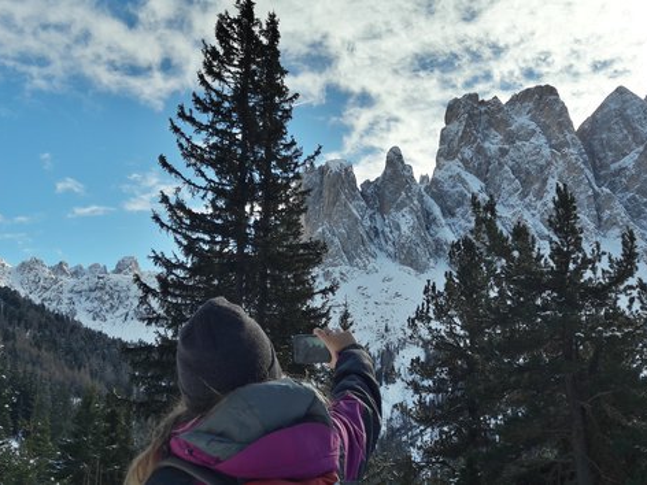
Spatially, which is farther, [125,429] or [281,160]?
[125,429]

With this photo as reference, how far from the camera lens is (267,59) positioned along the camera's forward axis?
40.6 ft

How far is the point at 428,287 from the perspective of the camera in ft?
69.7

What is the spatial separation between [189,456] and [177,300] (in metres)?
11.0

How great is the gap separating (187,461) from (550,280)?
13.8 meters

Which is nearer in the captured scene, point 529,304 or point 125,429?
point 529,304

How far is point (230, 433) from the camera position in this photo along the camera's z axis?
1.51 m

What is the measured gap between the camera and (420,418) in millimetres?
17311

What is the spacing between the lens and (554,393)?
1441cm

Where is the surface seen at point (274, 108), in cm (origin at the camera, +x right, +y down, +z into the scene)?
(-102, -282, 1229)

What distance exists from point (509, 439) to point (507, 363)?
175 cm

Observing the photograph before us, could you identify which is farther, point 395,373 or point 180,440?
point 395,373

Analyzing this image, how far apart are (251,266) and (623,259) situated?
947 centimetres

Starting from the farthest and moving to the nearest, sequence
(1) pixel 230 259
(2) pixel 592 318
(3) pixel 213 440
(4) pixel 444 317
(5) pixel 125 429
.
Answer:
(5) pixel 125 429
(4) pixel 444 317
(2) pixel 592 318
(1) pixel 230 259
(3) pixel 213 440

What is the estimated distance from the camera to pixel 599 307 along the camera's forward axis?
47.1 feet

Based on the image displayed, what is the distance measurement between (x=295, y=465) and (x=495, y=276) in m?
14.8

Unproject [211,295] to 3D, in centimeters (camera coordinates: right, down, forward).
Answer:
(-218, 103, 1140)

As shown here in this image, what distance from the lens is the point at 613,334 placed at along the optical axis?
13.8 meters

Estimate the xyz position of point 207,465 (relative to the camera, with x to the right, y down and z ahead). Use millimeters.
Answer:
(-295, 569, 1490)

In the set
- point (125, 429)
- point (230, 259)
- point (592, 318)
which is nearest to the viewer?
point (230, 259)

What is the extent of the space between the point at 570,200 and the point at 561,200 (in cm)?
27

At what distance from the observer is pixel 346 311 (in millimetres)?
17973

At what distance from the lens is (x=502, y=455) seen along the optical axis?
44.6ft
